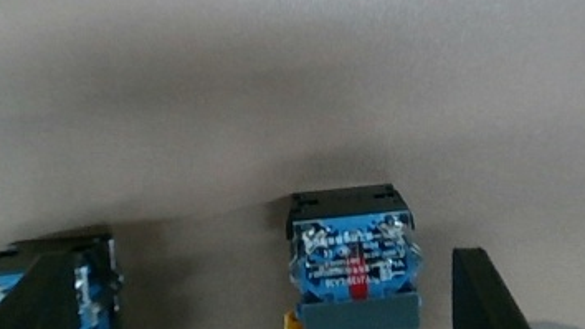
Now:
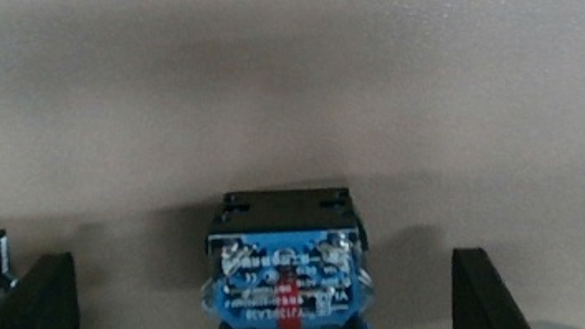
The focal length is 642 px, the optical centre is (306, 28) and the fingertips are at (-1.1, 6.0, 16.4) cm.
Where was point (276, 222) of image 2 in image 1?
[343, 210]
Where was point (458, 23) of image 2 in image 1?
[472, 47]
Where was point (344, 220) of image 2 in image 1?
[396, 205]
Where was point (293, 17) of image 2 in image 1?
[340, 48]
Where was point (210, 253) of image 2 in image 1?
[294, 236]
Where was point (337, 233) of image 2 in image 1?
[392, 215]
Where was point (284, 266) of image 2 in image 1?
[353, 243]
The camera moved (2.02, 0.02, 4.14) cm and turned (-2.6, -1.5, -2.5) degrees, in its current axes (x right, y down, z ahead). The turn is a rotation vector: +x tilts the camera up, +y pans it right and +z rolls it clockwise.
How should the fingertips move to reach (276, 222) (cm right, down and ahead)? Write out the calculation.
In image 1: (343, 210)
Lens distortion: small
Without the rotation = (343, 210) rotated by (2.6, 1.5, 2.5) degrees = (352, 181)
Parallax in x = 352 - 276 = 76 px
Pixels from centre = 352 - 306 = 46 px
Depth = (focal length * move right - pixels from centre * move ahead) / parallax = (642 * 2.02 - 46 * 4.14) / 76 = (1296.84 - 190.44) / 76 = 1106.4 / 76 = 14.6 cm
Right of the camera = (x - centre x) * depth / focal length = (276 - 306) * 14.6 / 642 = -0.7 cm
Down from the camera = (y - centre y) * depth / focal length = (222 - 28) * 14.6 / 642 = 4.4 cm
From the fingertips = (right, down, depth) - fingertips = (-0.7, 4.4, 14.6) - (-1.1, 6.0, 16.4) = (0.4, -1.6, -1.8) cm
If I closed now, would that point be between the fingertips? maybe
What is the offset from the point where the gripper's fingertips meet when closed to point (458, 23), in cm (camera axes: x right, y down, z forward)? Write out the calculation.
In image 1: (472, 47)
Lens distortion: small
Without the rotation = (472, 47) rotated by (2.6, 1.5, 2.5) degrees = (490, 26)
Parallax in x = 490 - 458 = 32 px
Pixels from centre = 490 - 306 = 184 px
Depth = (focal length * move right - pixels from centre * move ahead) / parallax = (642 * 2.02 - 184 * 4.14) / 32 = (1296.84 - 761.76) / 32 = 535.08 / 32 = 16.7 cm
Right of the camera = (x - centre x) * depth / focal length = (458 - 306) * 16.7 / 642 = 4.0 cm
Down from the camera = (y - centre y) * depth / focal length = (23 - 28) * 16.7 / 642 = -0.1 cm
From the fingertips = (right, down, depth) - fingertips = (4.0, -0.1, 16.7) - (-1.1, 6.0, 16.4) = (5.1, -6.1, 0.3) cm
If I closed now, would that point be between the fingertips? no
